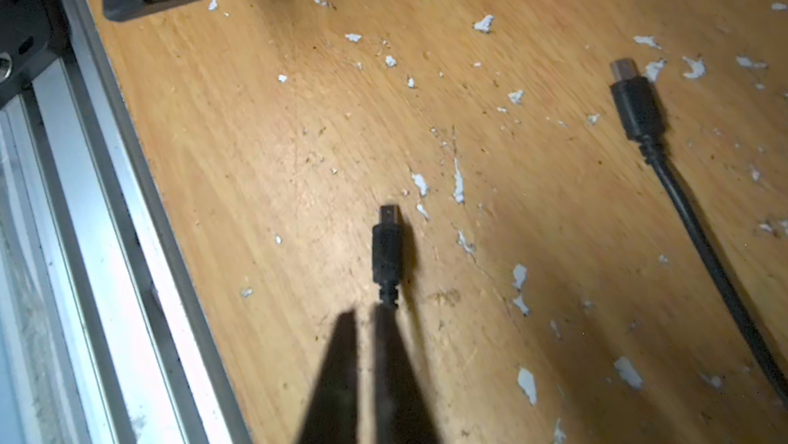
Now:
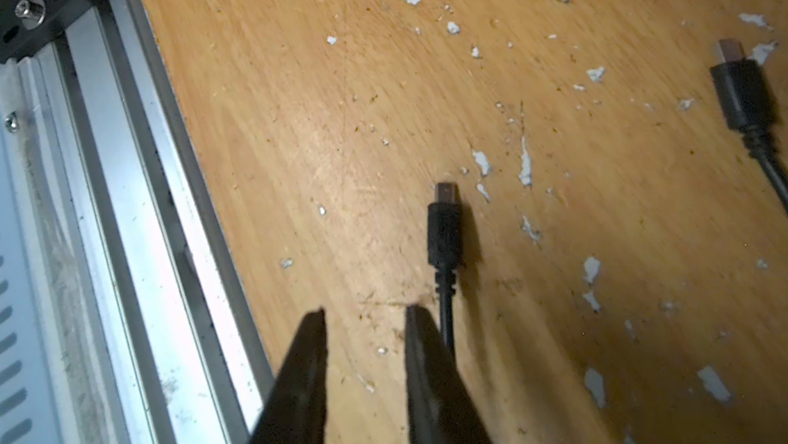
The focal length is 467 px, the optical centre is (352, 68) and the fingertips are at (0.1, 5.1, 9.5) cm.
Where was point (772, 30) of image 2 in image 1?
[661, 49]
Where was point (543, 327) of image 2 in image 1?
[479, 333]
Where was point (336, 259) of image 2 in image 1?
[293, 285]
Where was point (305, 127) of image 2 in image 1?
[260, 161]
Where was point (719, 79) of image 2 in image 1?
[617, 96]
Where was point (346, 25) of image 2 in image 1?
[295, 63]
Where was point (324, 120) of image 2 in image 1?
[278, 154]
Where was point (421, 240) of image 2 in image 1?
[368, 260]
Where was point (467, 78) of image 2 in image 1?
[404, 107]
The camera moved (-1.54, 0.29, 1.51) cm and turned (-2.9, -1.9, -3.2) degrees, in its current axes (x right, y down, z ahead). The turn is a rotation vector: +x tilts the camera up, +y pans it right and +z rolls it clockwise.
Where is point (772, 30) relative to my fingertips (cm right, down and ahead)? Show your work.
Same point in image 1: (661, 49)
Lens distortion: small
Corrected for the turn = (661, 49) rotated by (2.9, 1.9, 3.2) degrees = (686, 43)
Disparity in x = 686 − 772 = -86 px
Pixels from centre = 686 − 352 = 334 px
Depth = (focal length × move right − pixels from centre × move ahead) / disparity = (467 × (-1.54) − 334 × 1.51) / (-86) = (-719.18 − 504.34) / (-86) = -1223.52 / (-86) = 14.2 cm
Right of the camera = (x − centre x) × depth / focal length = (772 − 352) × 14.2 / 467 = 12.8 cm
Down from the camera = (y − centre y) × depth / focal length = (30 − 68) × 14.2 / 467 = -1.2 cm
From the fingertips = (right, down, depth) − fingertips = (12.8, -1.2, 14.2) − (0.1, 5.1, 9.5) = (12.7, -6.3, 4.7) cm
Between the fingers? no
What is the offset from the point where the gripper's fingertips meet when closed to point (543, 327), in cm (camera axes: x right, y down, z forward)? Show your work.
Same point in image 1: (479, 333)
Lens distortion: small
Corrected for the turn = (479, 333) rotated by (2.9, 1.9, 3.2) degrees = (478, 312)
Disparity in x = 478 − 543 = -65 px
Pixels from centre = 478 − 352 = 126 px
Depth = (focal length × move right − pixels from centre × move ahead) / disparity = (467 × (-1.54) − 126 × 1.51) / (-65) = (-719.18 − 190.26) / (-65) = -909.44 / (-65) = 14.0 cm
Right of the camera ≈ 5.7 cm
Down from the camera ≈ 7.2 cm
From the fingertips = (right, down, depth) − fingertips = (5.7, 7.2, 14.0) − (0.1, 5.1, 9.5) = (5.6, 2.1, 4.5) cm
Between the fingers? no
